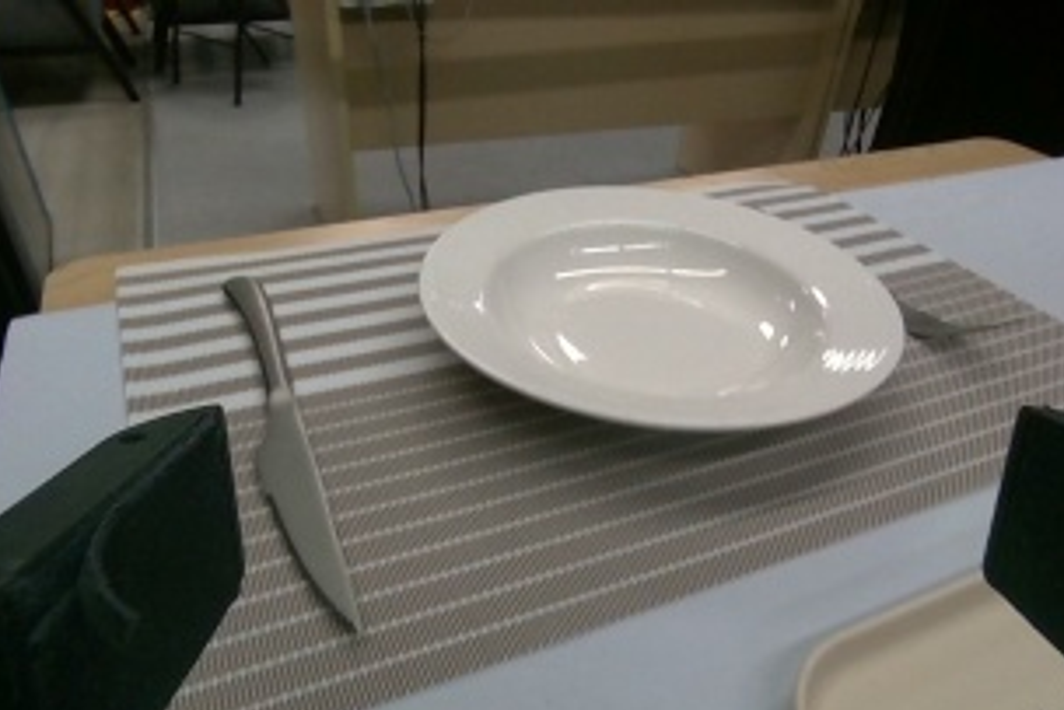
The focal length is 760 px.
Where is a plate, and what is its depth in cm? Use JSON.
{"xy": [652, 306], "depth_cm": 38.2}
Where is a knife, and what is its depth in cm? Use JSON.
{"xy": [281, 463], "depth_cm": 28.5}
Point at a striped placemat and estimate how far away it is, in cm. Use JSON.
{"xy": [533, 519], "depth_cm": 27.2}
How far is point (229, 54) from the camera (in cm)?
328.7
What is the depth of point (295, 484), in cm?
27.6
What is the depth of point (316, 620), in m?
0.235
